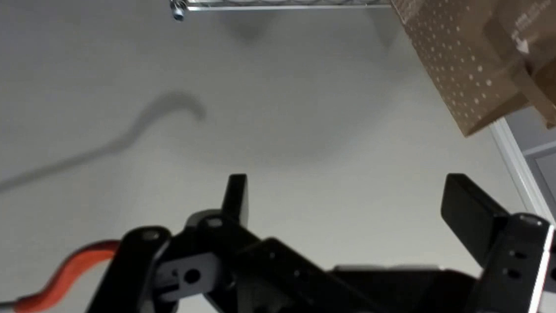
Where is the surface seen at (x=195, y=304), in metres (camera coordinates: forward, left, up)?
(0.550, 0.124, -0.225)

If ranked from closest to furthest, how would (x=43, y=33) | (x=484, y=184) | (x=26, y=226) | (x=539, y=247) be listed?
1. (x=539, y=247)
2. (x=26, y=226)
3. (x=43, y=33)
4. (x=484, y=184)

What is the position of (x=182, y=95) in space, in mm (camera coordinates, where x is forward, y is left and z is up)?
(701, 185, 119)

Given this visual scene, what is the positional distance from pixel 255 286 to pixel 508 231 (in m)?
0.08

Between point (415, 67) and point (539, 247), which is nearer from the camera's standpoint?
point (539, 247)

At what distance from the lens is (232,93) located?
2.412 feet

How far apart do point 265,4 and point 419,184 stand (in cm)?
48.7

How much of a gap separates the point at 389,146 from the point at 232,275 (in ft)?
2.44

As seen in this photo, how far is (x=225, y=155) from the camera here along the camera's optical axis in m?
0.68

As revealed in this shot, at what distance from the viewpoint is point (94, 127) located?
24.60 inches

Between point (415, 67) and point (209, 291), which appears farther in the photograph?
point (415, 67)

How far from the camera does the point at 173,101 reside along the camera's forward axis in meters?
0.69

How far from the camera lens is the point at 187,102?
69.6 cm

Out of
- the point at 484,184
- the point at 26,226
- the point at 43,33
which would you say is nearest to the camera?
the point at 26,226

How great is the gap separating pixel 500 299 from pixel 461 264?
73.8cm

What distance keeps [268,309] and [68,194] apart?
22.71 inches

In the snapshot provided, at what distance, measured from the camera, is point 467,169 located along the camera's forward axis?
830mm

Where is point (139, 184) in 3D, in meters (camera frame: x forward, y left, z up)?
(0.606, 0.231, -0.047)

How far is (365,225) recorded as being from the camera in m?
0.70

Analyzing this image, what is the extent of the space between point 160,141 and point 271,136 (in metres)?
0.21

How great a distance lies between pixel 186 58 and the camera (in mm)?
736

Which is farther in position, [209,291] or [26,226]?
[26,226]

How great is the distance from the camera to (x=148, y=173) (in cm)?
61.9
